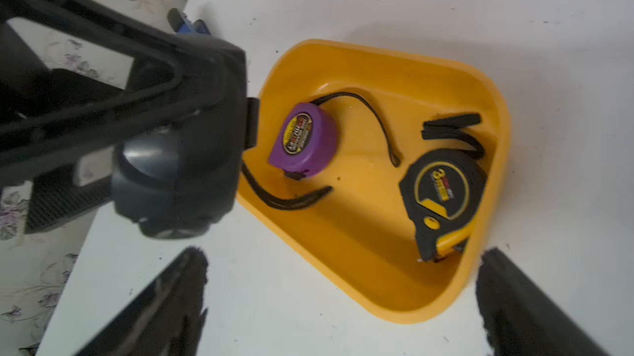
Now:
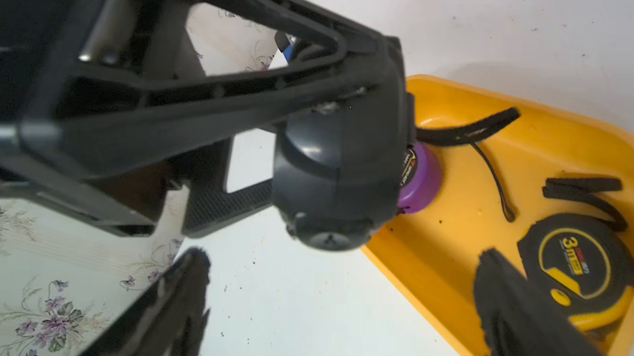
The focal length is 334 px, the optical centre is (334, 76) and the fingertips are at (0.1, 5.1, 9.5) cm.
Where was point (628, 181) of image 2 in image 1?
[485, 114]
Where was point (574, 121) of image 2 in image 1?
[443, 67]
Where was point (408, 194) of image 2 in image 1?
[305, 158]
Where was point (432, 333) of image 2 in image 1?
[334, 283]
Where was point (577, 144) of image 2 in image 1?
[446, 88]
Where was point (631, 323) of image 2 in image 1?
[477, 233]
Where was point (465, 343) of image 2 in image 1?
[358, 287]
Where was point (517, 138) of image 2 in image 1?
[400, 89]
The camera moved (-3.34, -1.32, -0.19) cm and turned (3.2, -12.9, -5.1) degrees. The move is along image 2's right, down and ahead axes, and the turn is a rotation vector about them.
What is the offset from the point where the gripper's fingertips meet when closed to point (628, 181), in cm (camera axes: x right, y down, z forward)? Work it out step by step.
In image 1: (485, 114)
Lens distortion: small
With the camera's turn undone = (485, 114) rotated by (-3.2, 12.9, 5.1) degrees = (584, 159)
Shift in x = 584 - 628 = -44 px
Pixels from centre = 584 - 334 = 250 px
Depth = (focal length · move right - pixels from centre · move ahead) / shift = (334 · (-3.34) - 250 · (-0.19)) / (-44) = (-1115.56 - (-47.5)) / (-44) = -1068.06 / (-44) = 24.3 cm
Right of the camera ≈ 21.4 cm
Down from the camera ≈ 7.2 cm
Offset = (right, down, depth) - fingertips = (21.4, 7.2, 24.3) - (0.1, 5.1, 9.5) = (21.3, 2.1, 14.8) cm
Between the fingers? no
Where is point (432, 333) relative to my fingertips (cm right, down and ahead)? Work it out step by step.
In image 1: (334, 283)
Lens distortion: small
With the camera's turn undone = (334, 283) rotated by (-3.2, 12.9, 5.1) degrees = (391, 317)
Shift in x = 391 - 432 = -41 px
Pixels from centre = 391 - 334 = 57 px
Depth = (focal length · move right - pixels from centre · move ahead) / shift = (334 · (-3.34) - 57 · (-0.19)) / (-41) = (-1115.56 - (-10.83)) / (-41) = -1104.73 / (-41) = 26.9 cm
Right of the camera ≈ 7.8 cm
Down from the camera ≈ 19.4 cm
Offset = (right, down, depth) - fingertips = (7.8, 19.4, 26.9) - (0.1, 5.1, 9.5) = (7.7, 14.3, 17.4) cm
Between the fingers? no
